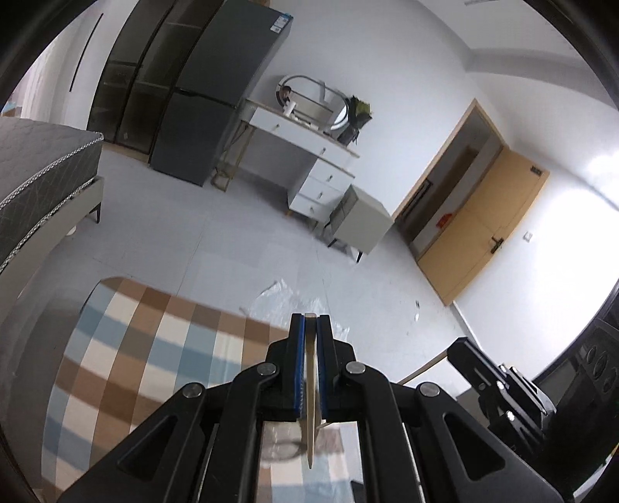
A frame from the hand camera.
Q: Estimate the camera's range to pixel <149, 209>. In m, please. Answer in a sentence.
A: Relative to the camera, pixel <149, 209> sits at a depth of 1.119 meters.
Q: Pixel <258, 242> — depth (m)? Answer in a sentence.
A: The camera is separated from pixel <258, 242> by 1.460 meters.
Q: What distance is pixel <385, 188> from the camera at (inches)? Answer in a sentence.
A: Pixel <385, 188> lies at roughly 88.7 inches from the camera.
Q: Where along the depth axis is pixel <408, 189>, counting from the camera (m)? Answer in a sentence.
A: The range from the camera to pixel <408, 189> is 2.303 meters.
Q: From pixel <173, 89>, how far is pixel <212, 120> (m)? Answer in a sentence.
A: The Euclidean distance from pixel <173, 89> to pixel <212, 120> measures 0.394 meters.
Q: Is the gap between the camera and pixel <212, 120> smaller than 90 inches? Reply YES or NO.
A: YES
